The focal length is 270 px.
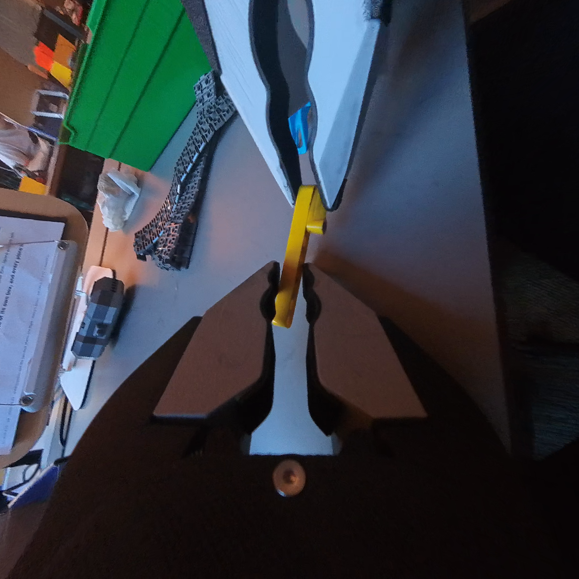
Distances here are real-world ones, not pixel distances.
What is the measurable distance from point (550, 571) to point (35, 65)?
668.1cm

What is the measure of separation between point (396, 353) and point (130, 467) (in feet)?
0.23

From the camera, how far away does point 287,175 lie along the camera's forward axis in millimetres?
126

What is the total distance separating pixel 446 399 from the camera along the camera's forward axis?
0.07 m

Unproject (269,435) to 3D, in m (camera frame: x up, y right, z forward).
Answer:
(-0.084, -0.011, 0.154)

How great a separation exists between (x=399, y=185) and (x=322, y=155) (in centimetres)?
4.3

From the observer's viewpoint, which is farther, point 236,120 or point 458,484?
point 236,120

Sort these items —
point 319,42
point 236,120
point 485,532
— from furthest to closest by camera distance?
point 236,120
point 319,42
point 485,532

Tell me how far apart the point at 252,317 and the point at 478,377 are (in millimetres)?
83

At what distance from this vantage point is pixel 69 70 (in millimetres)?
1822

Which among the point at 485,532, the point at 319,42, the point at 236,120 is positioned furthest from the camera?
the point at 236,120

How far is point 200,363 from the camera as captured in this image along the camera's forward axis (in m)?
0.08

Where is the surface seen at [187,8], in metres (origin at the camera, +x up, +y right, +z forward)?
(0.111, -0.040, 0.108)

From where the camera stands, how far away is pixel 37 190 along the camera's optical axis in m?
1.65

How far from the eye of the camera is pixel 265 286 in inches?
4.36

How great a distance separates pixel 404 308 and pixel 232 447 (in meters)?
0.09

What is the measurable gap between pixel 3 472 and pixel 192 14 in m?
2.45

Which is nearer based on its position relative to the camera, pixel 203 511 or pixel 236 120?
pixel 203 511

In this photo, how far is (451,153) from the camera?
0.12 meters

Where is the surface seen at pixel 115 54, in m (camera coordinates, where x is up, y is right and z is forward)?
(0.230, -0.170, 0.268)

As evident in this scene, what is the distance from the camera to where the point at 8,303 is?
1.102 feet

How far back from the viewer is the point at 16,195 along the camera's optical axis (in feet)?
1.22
